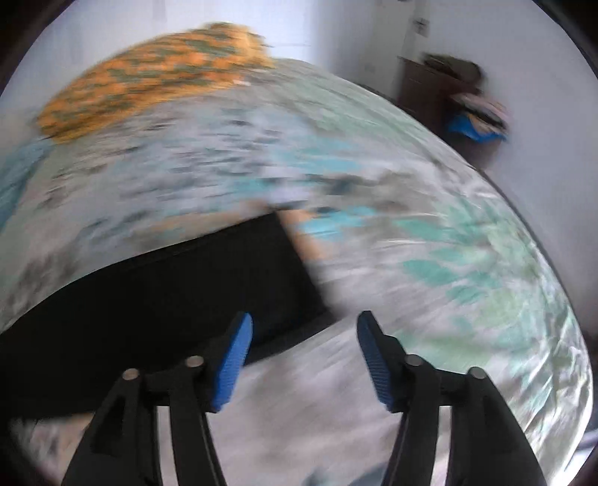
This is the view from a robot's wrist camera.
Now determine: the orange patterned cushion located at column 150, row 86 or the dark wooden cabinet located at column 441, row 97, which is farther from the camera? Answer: the dark wooden cabinet
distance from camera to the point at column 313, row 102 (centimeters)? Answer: 40.2 cm
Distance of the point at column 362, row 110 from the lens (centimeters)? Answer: 38.6 cm
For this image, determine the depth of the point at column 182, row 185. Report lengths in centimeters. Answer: 25.9 cm
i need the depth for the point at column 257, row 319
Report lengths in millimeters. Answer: 171 mm
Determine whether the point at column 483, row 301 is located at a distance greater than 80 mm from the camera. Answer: yes
